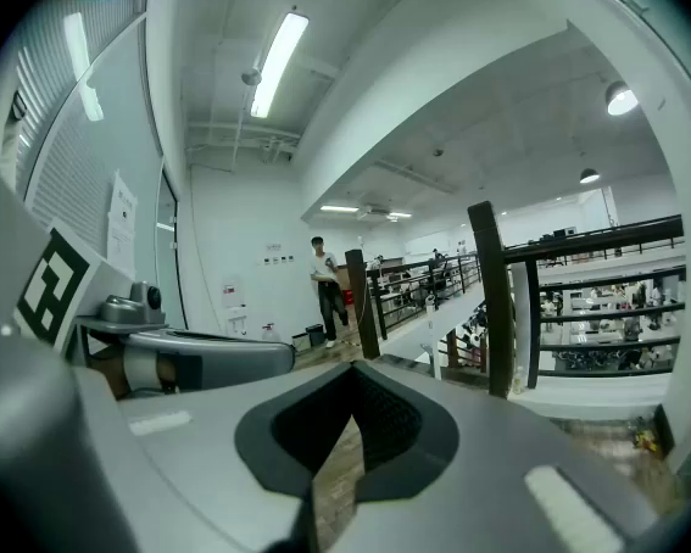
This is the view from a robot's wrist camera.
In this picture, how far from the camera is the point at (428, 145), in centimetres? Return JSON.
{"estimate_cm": 321.9}
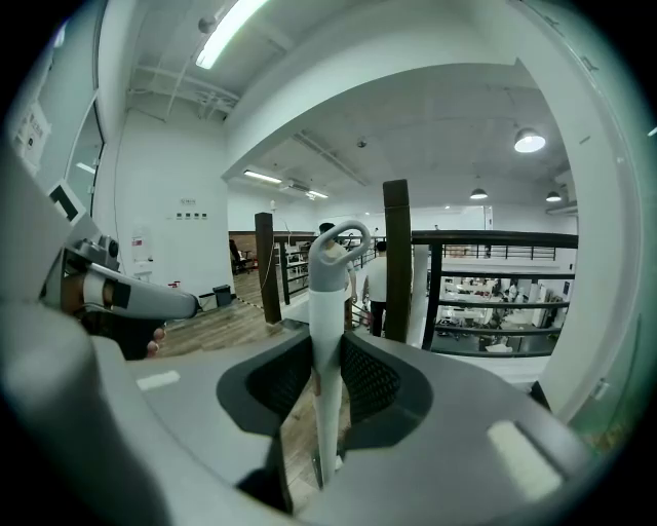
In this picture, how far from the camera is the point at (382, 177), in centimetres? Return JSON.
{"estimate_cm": 522.7}
